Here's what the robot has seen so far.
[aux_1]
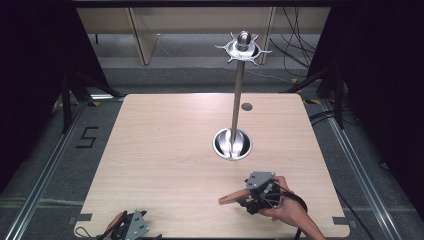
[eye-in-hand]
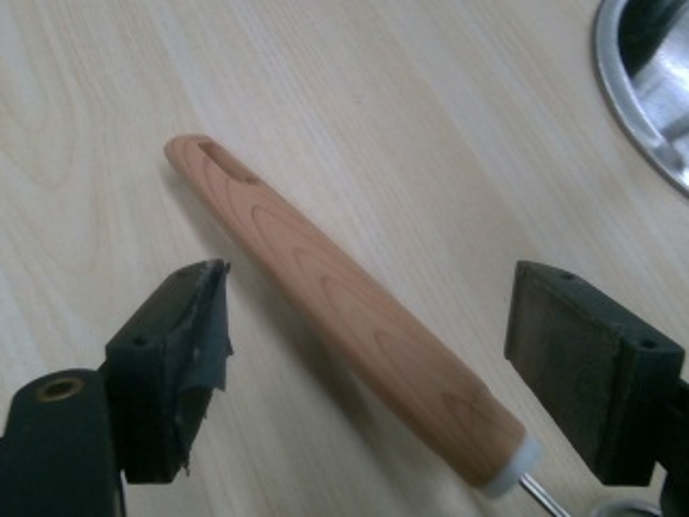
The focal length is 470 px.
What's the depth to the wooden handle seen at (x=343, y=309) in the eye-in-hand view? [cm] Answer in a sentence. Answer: The distance between the lens and the wooden handle seen at (x=343, y=309) in the eye-in-hand view is 10.8cm.
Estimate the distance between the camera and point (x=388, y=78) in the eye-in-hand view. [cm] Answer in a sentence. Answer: From where the picture was taken, point (x=388, y=78) in the eye-in-hand view is about 17.0cm away.
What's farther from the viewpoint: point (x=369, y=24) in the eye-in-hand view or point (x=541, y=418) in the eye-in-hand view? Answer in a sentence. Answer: Comparing point (x=541, y=418) in the eye-in-hand view and point (x=369, y=24) in the eye-in-hand view, the more distant object is point (x=369, y=24) in the eye-in-hand view.
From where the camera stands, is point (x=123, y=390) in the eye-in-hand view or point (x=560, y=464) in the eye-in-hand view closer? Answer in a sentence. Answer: Between point (x=123, y=390) in the eye-in-hand view and point (x=560, y=464) in the eye-in-hand view, the one closer to the camera is point (x=123, y=390) in the eye-in-hand view.
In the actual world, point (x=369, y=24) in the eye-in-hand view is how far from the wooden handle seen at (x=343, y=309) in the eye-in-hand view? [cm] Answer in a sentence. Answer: The 3D distance between point (x=369, y=24) in the eye-in-hand view and the wooden handle seen at (x=343, y=309) in the eye-in-hand view comes to 12.3cm.
